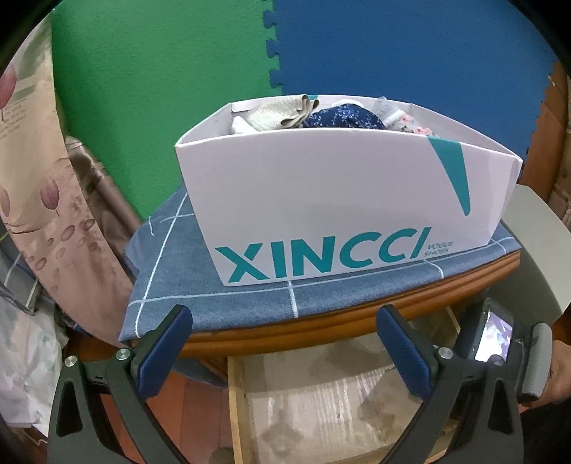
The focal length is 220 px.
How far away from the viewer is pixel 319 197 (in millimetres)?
120

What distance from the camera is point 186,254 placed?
19.9 cm

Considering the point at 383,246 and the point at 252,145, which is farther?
the point at 383,246

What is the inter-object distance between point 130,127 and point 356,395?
750 mm

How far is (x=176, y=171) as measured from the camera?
49.3 centimetres

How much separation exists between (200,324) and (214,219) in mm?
74

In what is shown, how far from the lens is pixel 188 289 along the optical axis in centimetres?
16.5

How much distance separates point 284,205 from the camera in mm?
123

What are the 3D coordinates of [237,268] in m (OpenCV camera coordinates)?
(-0.034, 0.019, 0.156)

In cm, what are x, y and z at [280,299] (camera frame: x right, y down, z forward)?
(-0.3, 3.9, 14.9)

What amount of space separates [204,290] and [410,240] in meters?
0.166

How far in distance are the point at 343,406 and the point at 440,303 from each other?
0.741 feet

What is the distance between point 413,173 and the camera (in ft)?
0.361

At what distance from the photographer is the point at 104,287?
41.9 centimetres

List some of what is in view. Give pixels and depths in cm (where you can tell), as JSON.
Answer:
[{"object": "blue checked cloth", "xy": [221, 288], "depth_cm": 16.5}, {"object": "white XINCCI shoe box", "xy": [339, 200], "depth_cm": 12.3}, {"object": "floral curtain", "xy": [32, 178]}]

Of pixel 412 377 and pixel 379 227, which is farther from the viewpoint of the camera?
pixel 379 227

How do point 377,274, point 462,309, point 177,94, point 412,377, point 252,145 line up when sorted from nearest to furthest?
point 412,377
point 252,145
point 377,274
point 462,309
point 177,94

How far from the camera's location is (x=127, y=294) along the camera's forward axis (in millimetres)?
455
